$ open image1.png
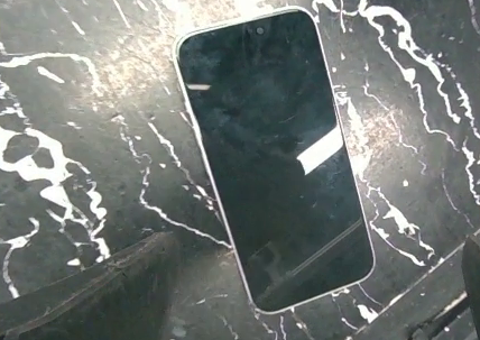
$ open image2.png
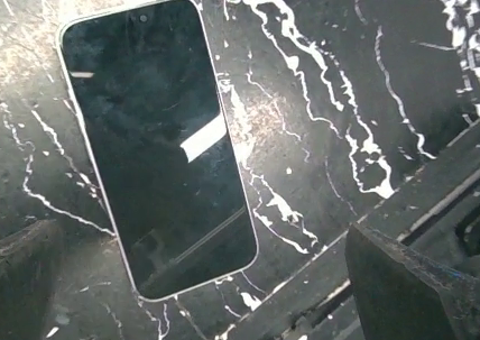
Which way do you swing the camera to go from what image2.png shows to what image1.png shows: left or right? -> Left
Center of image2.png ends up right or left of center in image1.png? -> Right
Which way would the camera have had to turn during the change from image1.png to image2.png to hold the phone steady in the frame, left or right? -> Left
